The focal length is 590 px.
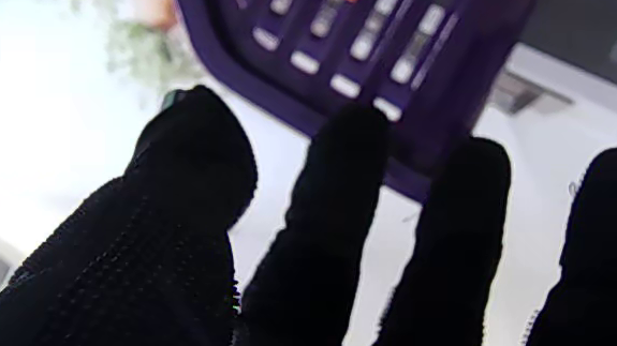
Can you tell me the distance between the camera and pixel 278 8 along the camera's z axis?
252 mm

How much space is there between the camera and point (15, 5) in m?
0.92

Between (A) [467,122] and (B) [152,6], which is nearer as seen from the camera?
(A) [467,122]

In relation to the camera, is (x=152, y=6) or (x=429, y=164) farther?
(x=152, y=6)

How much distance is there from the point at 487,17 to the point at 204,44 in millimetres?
119

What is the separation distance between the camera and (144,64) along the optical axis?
0.87 m

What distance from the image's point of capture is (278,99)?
249 millimetres

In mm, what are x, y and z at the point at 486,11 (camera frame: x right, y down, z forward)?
(74, -67, 236)

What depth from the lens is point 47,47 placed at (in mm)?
906

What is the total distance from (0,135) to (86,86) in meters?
0.17

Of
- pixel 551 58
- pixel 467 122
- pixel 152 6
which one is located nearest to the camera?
pixel 467 122

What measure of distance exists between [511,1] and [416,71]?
4.9 cm

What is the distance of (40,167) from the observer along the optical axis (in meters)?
0.94

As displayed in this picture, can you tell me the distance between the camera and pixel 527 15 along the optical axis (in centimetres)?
24.3

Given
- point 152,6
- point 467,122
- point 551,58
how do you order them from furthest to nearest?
point 152,6, point 551,58, point 467,122

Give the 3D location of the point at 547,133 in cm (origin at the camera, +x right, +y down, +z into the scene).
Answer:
(26.4, -4.4, 62.4)

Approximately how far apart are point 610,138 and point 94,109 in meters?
0.70

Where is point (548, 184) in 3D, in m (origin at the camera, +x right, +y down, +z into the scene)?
(0.265, 0.013, 0.626)

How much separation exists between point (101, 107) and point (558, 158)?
643 millimetres

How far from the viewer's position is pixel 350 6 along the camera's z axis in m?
0.24

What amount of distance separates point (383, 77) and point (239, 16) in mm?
67

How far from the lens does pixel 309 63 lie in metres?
0.25
